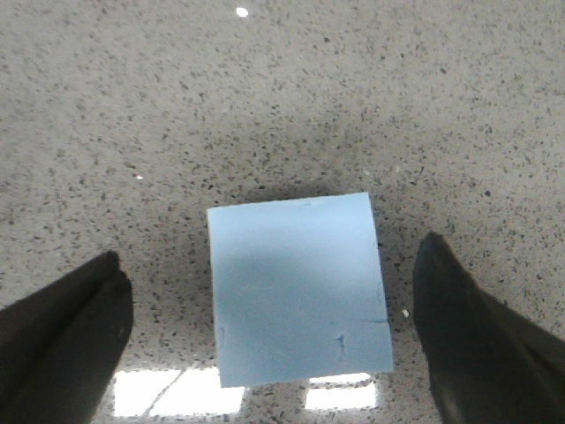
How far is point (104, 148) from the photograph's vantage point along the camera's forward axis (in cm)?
21.9

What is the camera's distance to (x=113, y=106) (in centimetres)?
22.3

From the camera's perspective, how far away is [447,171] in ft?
0.72

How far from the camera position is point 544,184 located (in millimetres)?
218

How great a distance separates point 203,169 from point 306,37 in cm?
9.0

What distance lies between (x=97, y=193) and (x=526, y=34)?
0.784 feet

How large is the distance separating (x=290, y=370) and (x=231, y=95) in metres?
0.14

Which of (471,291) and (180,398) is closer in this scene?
(471,291)

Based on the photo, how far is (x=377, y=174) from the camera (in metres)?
0.22

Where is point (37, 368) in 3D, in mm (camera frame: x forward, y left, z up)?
(67, 38, -27)

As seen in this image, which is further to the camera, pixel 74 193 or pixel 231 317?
pixel 74 193

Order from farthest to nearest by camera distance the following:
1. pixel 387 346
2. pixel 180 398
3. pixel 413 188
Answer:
pixel 413 188
pixel 180 398
pixel 387 346

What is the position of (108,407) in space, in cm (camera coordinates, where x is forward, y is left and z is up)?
(19.4, 7.8, -9.6)

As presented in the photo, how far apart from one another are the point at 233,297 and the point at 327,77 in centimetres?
13.2

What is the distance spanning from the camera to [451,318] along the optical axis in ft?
0.29

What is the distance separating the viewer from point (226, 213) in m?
0.15

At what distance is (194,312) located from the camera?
0.20 metres

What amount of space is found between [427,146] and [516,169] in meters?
0.04

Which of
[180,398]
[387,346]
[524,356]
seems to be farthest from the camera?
[180,398]

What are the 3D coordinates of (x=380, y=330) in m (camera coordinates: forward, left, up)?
(0.145, -0.032, -0.046)

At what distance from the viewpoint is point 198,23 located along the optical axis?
234mm

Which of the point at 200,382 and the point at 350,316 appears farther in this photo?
the point at 200,382

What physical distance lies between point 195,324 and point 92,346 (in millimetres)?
124
